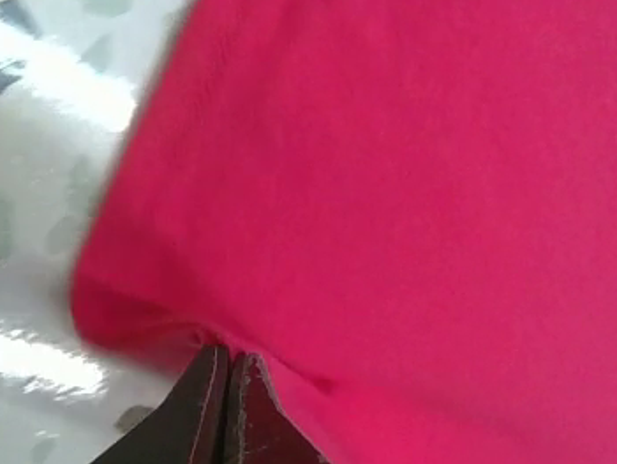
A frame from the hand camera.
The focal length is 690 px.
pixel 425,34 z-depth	20 centimeters
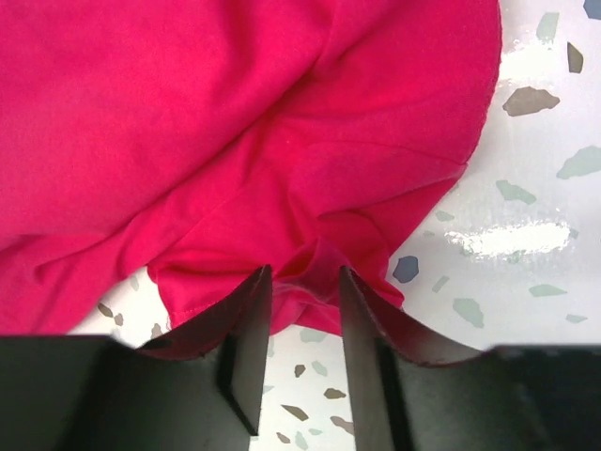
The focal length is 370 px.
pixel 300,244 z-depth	19 centimeters
